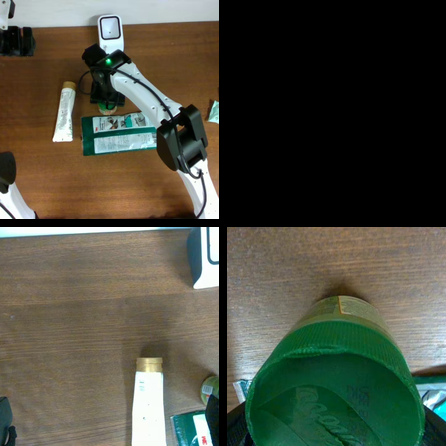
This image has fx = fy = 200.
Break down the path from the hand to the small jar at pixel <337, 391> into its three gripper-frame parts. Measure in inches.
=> right: 0.1 inches, up: 0.7 inches, back: 0.3 inches
